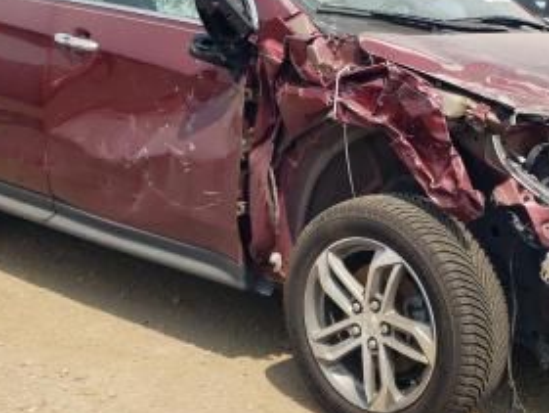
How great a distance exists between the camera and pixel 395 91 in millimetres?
3291

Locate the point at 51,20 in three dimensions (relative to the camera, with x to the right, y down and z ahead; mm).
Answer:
(-950, -799, 4492)

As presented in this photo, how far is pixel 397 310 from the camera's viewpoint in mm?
3433

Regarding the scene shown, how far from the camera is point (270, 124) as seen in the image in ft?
12.3

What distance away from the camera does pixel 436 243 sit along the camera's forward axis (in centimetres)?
318

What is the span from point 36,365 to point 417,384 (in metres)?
1.57

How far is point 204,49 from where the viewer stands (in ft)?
12.7

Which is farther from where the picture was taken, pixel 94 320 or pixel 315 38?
pixel 94 320

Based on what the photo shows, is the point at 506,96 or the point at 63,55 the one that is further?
the point at 63,55

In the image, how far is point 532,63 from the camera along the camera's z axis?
3.53 metres

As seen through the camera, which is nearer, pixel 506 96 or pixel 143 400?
pixel 506 96

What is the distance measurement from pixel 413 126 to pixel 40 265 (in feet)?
8.81

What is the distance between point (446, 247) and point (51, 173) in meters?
2.05

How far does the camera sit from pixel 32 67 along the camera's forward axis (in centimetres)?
456

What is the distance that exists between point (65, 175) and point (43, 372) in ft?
2.91

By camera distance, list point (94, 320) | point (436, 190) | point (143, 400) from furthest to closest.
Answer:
point (94, 320), point (143, 400), point (436, 190)

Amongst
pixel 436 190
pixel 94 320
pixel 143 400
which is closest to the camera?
pixel 436 190

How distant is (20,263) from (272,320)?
1.49 m

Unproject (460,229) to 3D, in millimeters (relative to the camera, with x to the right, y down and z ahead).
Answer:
(592, 76, 3240)

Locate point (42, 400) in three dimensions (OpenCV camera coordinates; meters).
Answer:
(-0.82, 0.69, 3.81)

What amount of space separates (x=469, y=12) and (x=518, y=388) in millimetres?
1600

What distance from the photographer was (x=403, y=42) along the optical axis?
3589 mm

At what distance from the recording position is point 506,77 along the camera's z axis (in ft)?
11.0
